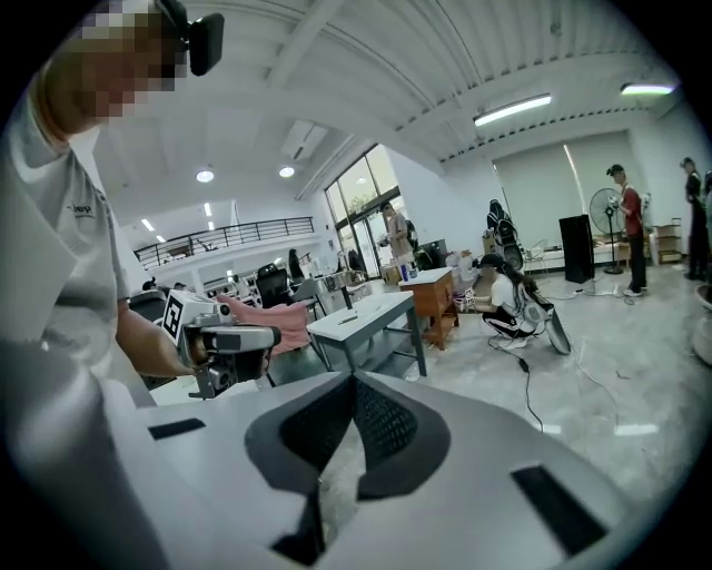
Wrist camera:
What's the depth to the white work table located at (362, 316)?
1.04 m
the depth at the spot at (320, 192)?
6.92 m
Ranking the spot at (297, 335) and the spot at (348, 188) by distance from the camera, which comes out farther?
the spot at (348, 188)
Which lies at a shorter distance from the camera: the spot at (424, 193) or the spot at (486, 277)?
the spot at (486, 277)
